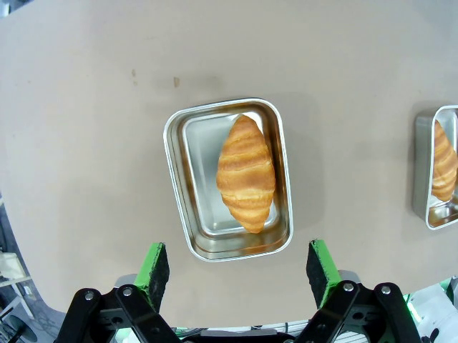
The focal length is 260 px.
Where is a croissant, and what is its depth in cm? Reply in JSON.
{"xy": [245, 175], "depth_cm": 28.8}
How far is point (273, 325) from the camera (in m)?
0.43
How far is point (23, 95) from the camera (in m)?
0.31
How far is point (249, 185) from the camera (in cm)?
28.9
